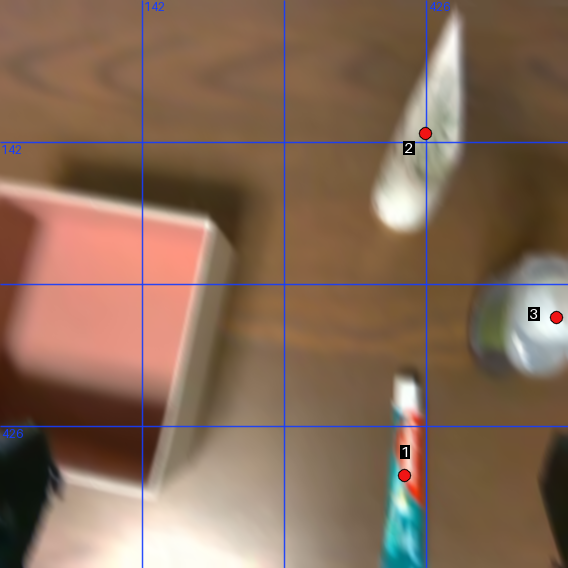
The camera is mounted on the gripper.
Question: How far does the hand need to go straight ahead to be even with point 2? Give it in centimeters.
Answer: 21.7 cm

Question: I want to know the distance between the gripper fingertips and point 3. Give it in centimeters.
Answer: 24.6 cm

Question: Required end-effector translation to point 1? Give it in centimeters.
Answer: Right: 8.7 cm, down: 23.0 cm, forward: 22.7 cm

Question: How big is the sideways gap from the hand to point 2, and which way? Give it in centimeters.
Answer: Right: 7.2 cm

